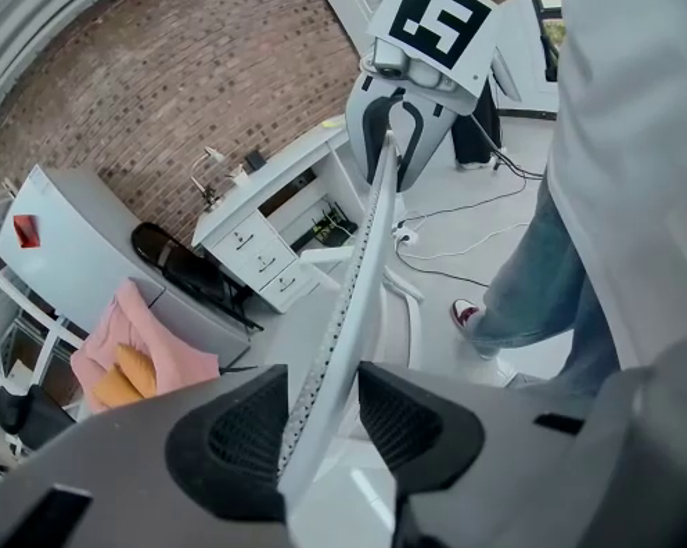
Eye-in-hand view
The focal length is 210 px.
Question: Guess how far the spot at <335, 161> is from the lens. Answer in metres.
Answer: 1.044 metres

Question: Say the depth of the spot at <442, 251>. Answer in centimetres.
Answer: 111.9 centimetres

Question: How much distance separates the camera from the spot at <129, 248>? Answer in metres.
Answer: 0.692 metres

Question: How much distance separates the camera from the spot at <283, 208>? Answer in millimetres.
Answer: 1411 millimetres

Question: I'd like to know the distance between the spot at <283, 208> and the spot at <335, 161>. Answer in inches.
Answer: 22.0 inches

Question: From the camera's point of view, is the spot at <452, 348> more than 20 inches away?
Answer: yes

